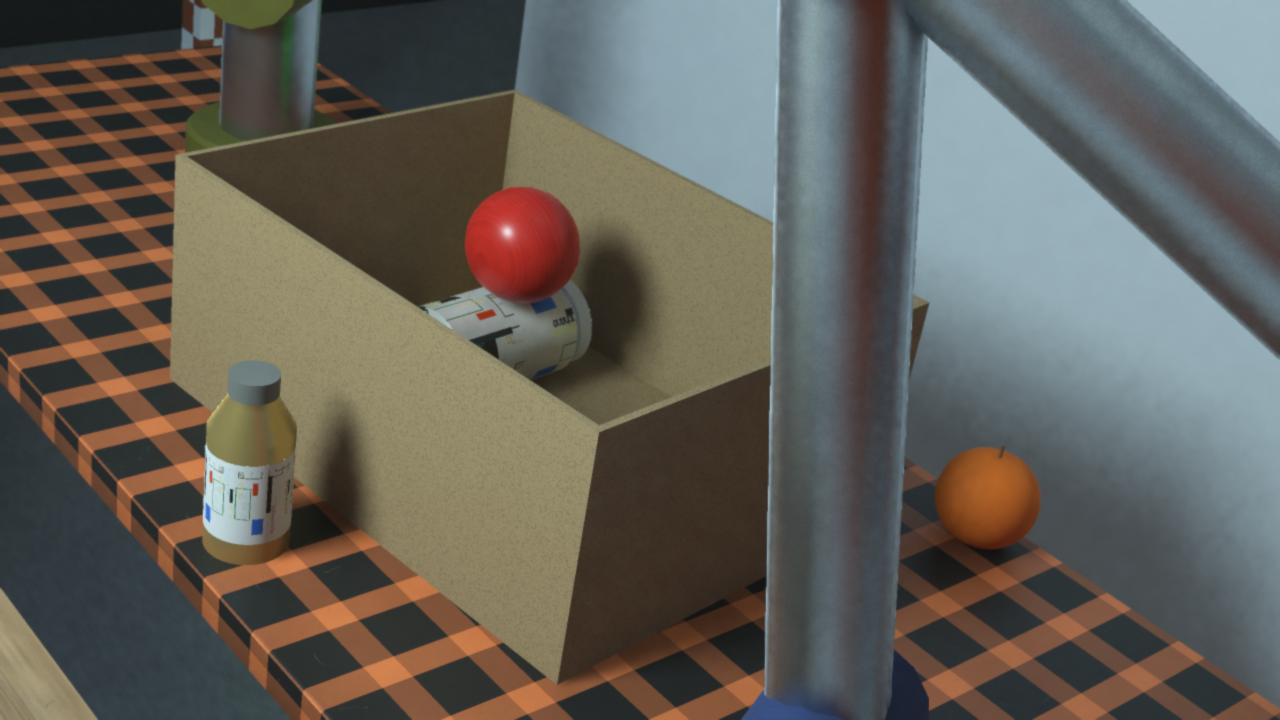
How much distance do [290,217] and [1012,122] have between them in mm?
677

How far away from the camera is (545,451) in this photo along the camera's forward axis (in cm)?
93.2

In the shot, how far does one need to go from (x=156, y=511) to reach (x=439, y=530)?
0.186 m

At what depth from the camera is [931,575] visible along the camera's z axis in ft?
3.717

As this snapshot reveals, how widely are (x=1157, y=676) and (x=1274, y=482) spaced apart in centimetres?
40.3

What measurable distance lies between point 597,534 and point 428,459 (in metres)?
0.129

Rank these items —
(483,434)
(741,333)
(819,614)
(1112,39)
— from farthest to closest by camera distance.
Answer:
(741,333), (483,434), (819,614), (1112,39)

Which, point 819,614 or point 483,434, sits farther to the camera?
point 483,434

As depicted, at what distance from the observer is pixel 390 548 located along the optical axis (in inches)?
41.79

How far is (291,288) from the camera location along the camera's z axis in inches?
41.95

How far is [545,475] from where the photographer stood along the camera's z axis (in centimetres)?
93.7

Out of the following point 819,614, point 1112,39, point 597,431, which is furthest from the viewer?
point 597,431

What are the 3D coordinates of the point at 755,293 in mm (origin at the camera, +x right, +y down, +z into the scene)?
(81, -46, 1197)

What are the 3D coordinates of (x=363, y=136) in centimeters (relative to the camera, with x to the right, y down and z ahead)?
(-19.8, -16.0, 122.6)

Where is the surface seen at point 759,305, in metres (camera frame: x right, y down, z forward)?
(0.083, -0.038, 1.197)

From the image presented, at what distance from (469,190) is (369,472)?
1.120 feet

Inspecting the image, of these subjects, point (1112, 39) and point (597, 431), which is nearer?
point (1112, 39)

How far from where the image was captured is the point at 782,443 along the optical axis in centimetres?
72.4

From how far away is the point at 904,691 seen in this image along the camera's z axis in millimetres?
801

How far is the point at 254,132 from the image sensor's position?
149.4 cm

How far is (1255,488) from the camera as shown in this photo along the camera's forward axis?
1425 millimetres

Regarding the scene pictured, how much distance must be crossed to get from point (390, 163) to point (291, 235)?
0.219 metres
